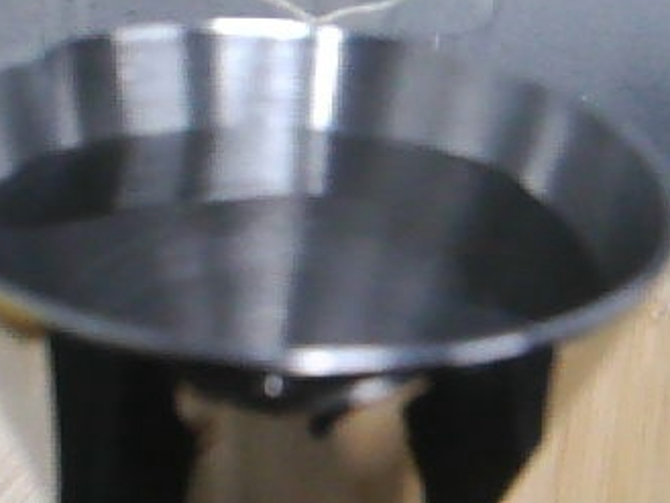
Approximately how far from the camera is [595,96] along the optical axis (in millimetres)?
455

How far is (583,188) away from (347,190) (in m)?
0.02

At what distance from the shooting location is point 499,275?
7.4 cm

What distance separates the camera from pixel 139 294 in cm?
7.8

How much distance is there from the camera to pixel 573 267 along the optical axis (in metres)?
0.07

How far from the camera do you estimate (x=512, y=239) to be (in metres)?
0.07

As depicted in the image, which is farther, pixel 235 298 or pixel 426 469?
pixel 235 298

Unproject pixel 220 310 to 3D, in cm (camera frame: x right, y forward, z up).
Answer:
(-0.9, 8.0, -0.5)

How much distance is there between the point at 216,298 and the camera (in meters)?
0.08

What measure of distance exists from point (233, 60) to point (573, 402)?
168 mm

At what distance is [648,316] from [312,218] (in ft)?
0.66

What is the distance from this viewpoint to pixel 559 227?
0.236 ft

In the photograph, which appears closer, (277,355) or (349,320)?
(277,355)

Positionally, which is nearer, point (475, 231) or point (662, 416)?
point (475, 231)

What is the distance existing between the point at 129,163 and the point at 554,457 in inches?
6.11

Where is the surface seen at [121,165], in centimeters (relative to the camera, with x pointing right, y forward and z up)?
(-1.7, 8.2, 0.7)

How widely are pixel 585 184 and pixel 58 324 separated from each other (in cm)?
3.9

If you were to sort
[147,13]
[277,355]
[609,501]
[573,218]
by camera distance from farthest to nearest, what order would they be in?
[147,13] → [609,501] → [573,218] → [277,355]

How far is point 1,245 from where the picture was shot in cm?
7.0

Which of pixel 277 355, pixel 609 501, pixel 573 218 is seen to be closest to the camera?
pixel 277 355

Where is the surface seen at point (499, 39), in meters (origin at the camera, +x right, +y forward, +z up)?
(0.083, 0.513, 0.107)

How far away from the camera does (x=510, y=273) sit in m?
0.07
